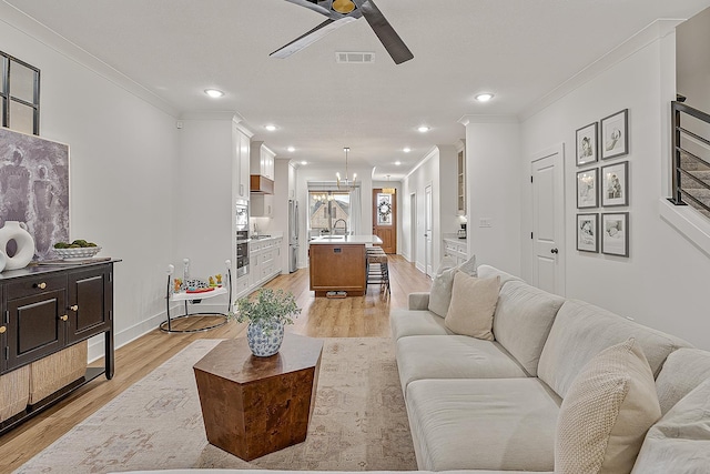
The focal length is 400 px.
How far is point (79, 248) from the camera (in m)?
2.824
